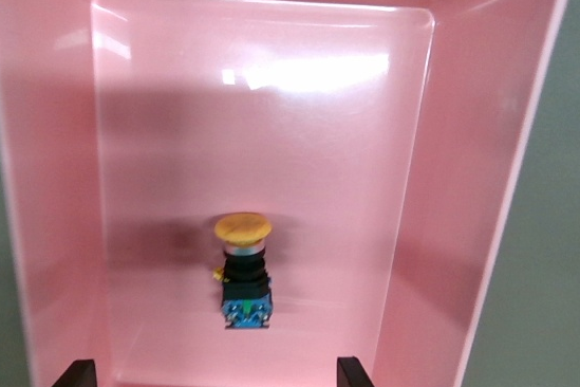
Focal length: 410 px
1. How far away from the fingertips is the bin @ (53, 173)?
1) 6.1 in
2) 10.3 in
1)
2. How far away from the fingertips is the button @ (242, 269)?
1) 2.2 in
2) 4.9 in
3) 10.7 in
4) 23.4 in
2)
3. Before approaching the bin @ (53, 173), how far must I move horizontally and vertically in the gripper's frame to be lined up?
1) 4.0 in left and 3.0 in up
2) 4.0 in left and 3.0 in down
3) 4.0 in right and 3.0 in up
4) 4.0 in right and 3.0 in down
1)
